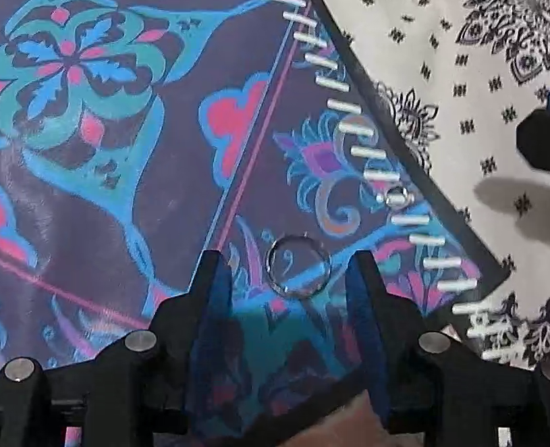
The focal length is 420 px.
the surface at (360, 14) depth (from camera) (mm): 160
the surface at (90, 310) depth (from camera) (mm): 114
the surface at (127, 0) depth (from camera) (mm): 147
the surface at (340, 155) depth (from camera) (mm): 149
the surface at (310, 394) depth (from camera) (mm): 115
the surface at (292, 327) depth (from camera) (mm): 126
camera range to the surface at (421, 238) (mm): 143
